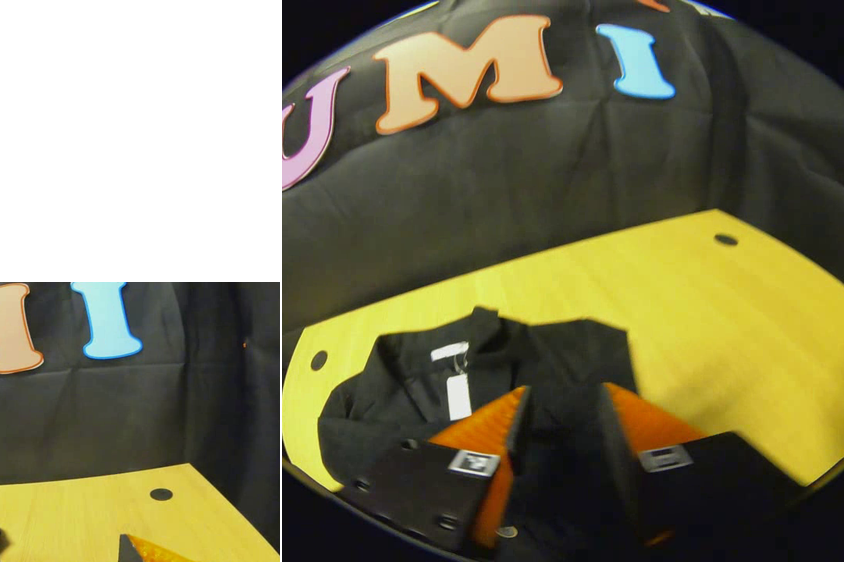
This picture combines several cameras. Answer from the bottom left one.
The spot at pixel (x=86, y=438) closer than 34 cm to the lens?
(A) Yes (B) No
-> B
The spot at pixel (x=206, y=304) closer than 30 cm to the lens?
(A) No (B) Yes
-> A
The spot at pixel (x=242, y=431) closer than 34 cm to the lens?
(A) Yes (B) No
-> B
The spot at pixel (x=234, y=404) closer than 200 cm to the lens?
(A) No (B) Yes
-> B
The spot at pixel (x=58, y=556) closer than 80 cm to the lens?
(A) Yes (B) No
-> A
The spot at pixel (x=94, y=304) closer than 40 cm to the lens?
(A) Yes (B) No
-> B
